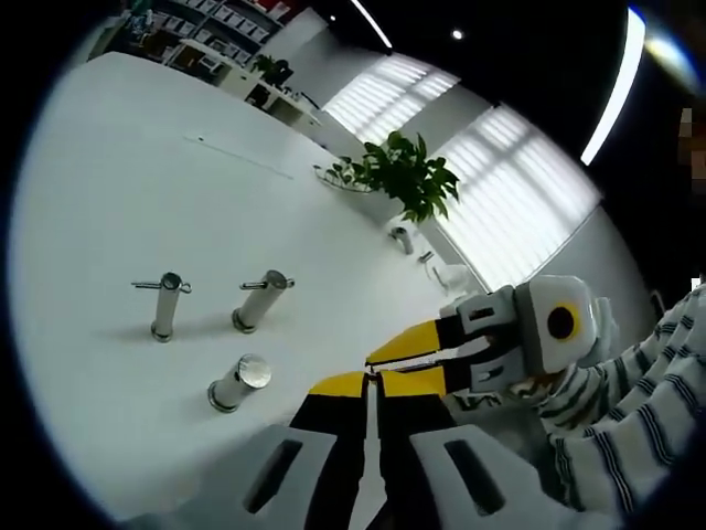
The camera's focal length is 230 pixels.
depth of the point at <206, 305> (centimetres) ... 16.4
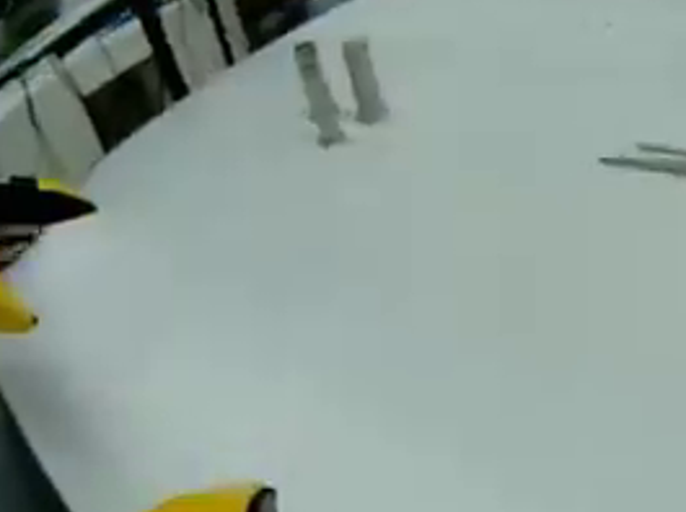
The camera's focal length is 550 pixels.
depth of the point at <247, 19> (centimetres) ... 216.8
